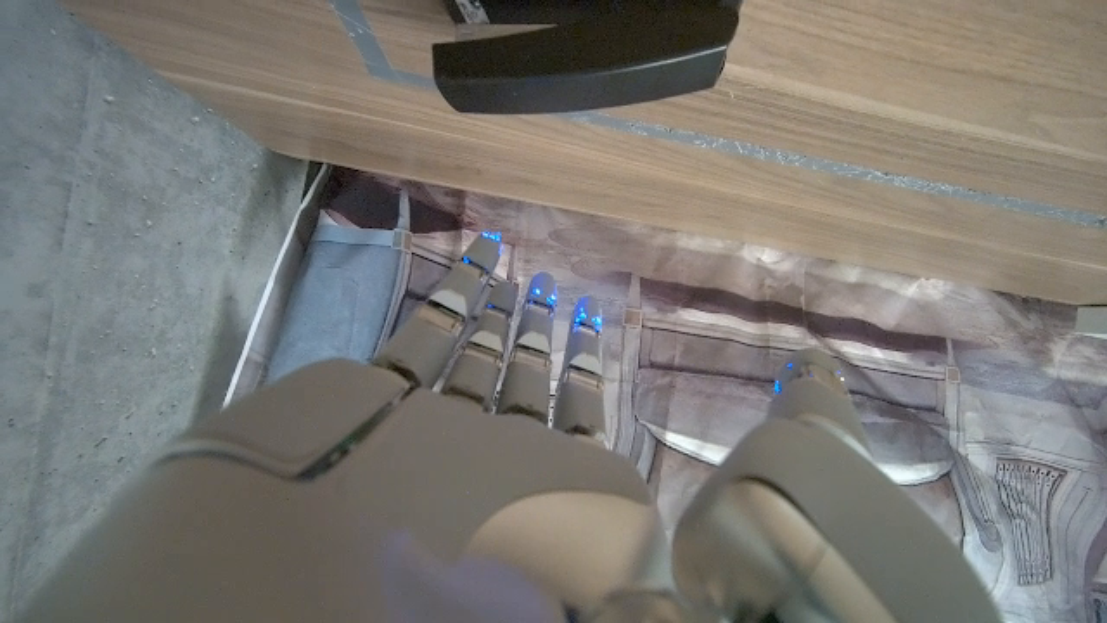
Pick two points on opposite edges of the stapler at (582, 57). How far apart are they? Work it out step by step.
True size ≈ 14.1 cm
Opposite edges: (433, 57), (725, 57)
Size in pixels = 725 - 433 = 292 px
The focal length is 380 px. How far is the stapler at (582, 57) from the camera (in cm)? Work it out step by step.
Distance from the camera = focal length * true size / size in pixels = 380 * 14.1 / 292 = 18.3 cm
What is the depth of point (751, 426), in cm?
53.8
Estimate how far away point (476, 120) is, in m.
0.35
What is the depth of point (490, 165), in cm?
44.4
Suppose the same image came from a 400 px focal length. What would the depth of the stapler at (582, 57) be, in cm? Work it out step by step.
Distance from the camera = focal length * true size / size in pixels = 400 * 14.1 / 292 = 19.3 cm
